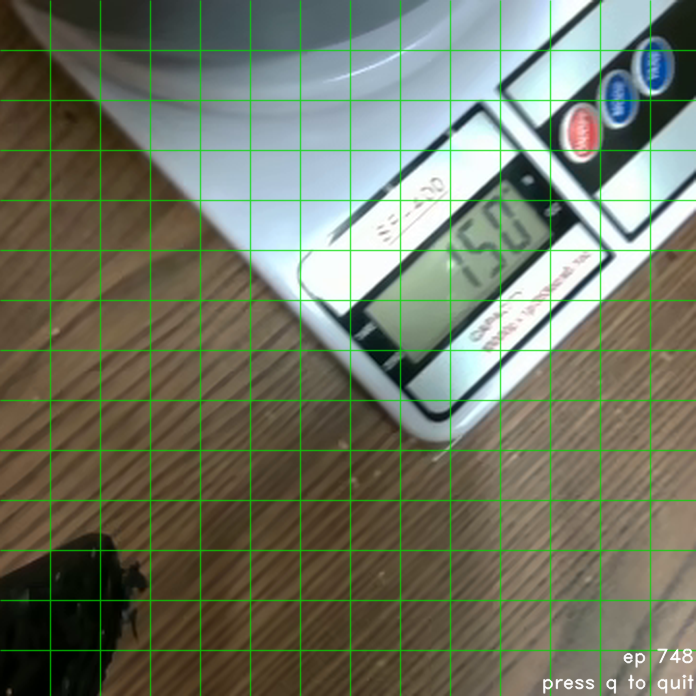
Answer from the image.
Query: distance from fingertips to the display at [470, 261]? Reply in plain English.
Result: 0.092 m away.
